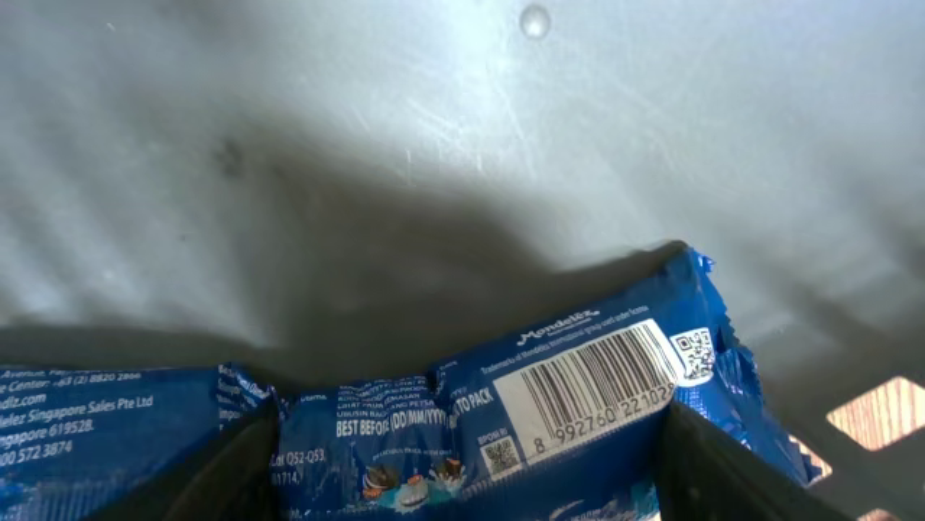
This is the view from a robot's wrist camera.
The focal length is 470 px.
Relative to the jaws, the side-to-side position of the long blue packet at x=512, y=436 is 10 mm right.
